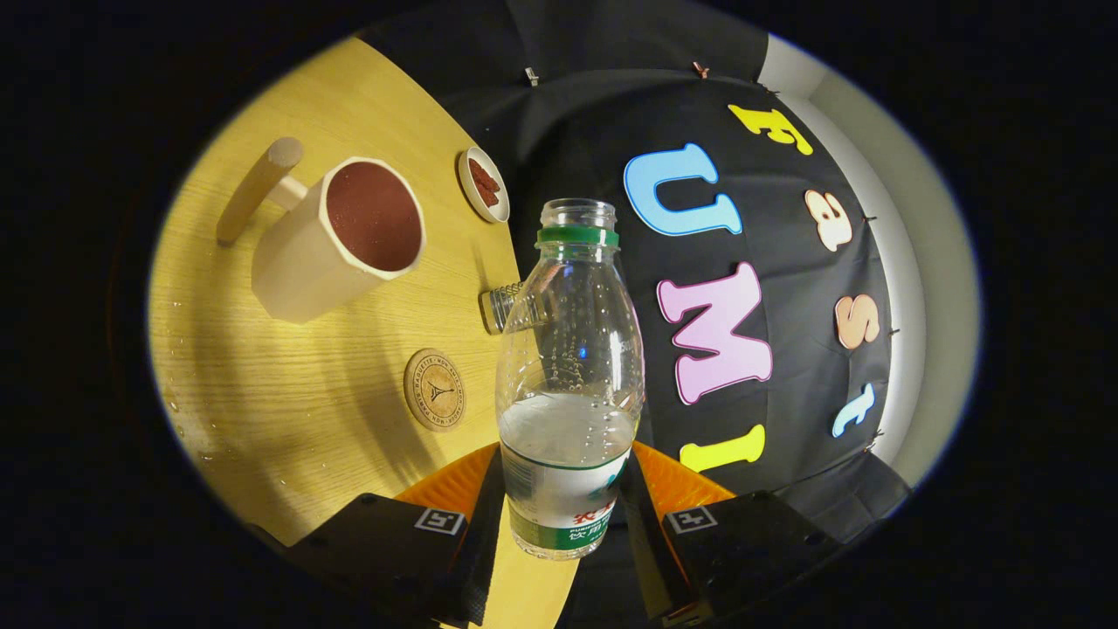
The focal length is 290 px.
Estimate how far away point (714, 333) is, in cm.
64.5
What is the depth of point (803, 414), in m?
0.617
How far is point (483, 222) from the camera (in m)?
0.534
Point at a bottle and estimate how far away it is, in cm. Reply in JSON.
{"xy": [572, 350], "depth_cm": 9.4}
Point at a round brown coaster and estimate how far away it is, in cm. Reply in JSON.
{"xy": [432, 383], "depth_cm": 24.9}
